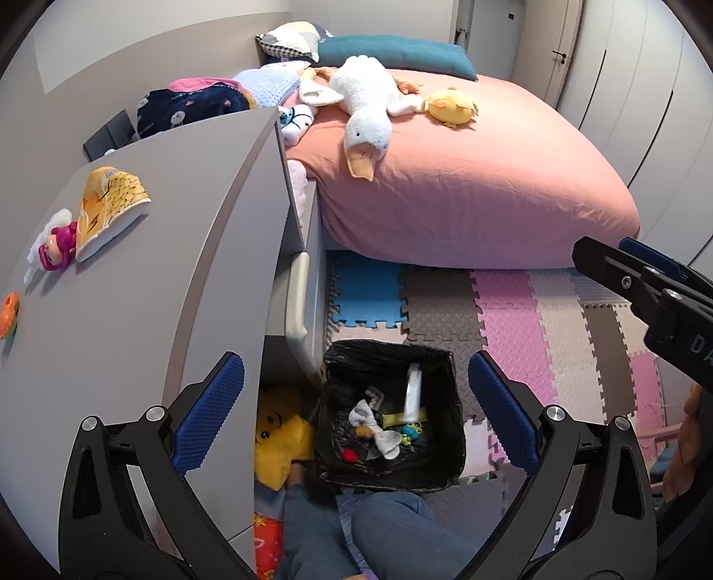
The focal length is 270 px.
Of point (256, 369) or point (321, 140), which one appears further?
point (321, 140)

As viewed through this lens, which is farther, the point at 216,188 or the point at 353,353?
the point at 353,353

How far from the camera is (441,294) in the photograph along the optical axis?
40.05 inches

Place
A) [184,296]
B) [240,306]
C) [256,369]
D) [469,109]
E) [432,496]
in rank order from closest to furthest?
[184,296] < [240,306] < [256,369] < [432,496] < [469,109]

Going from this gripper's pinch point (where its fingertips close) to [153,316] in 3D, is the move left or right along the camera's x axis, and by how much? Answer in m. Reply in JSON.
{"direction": "left", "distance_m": 0.135}

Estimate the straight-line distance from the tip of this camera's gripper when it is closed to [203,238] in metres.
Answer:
0.142

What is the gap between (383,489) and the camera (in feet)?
1.610

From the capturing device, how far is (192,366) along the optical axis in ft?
0.499

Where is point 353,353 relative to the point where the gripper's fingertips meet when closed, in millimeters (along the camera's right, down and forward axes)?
(-12, 146, 569)

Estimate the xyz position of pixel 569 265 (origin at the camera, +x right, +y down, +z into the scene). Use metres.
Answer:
(0.984, -0.087, 1.001)

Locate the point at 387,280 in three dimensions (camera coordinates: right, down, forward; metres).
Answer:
(0.113, -0.014, 1.060)

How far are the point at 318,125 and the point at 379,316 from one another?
2.336 ft

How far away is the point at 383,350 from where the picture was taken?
697mm

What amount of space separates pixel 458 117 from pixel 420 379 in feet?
3.067

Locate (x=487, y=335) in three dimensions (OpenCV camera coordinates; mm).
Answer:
(474, 190, 920)

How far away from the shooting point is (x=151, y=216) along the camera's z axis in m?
0.196

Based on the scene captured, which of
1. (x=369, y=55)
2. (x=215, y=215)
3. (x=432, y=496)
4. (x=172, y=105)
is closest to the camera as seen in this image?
(x=215, y=215)

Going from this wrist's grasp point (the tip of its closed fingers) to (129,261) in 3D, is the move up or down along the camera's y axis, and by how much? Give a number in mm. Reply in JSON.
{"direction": "up", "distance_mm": 54}

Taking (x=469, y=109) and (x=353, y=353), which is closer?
(x=353, y=353)

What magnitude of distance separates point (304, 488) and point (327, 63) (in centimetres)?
209.7

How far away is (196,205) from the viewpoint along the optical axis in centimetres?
20.1

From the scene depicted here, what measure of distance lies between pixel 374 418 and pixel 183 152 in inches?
31.11

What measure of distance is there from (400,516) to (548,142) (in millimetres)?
1415

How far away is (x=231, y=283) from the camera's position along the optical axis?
8.91 inches

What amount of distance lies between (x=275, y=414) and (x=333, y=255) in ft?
2.121

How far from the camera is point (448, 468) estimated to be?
1.814 feet

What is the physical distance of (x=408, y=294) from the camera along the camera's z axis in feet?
3.346
